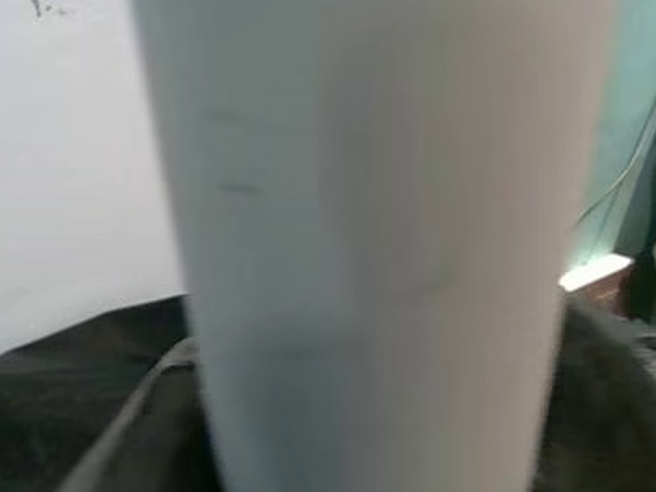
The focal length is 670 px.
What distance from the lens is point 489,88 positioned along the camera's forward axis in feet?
0.17

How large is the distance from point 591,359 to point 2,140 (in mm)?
519

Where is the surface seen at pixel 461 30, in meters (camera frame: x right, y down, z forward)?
(0.010, -0.016, 0.049)

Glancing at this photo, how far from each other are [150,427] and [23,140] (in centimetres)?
50.7

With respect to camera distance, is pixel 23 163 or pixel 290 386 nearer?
pixel 290 386

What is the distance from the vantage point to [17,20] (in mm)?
481

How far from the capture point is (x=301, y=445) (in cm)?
5.9

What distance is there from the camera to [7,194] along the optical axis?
516 millimetres

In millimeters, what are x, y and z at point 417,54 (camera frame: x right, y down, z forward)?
(7, -14, 50)

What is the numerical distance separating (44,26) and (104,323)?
0.27 meters

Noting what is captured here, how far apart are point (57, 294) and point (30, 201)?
8.8 centimetres

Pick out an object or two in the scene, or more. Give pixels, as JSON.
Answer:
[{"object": "leg", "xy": [367, 276]}]

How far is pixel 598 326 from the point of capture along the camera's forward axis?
7.8 centimetres

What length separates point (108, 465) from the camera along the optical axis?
0.06m

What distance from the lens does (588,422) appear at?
0.234ft

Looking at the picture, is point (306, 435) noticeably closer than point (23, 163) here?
Yes

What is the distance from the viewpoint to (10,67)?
49.0cm
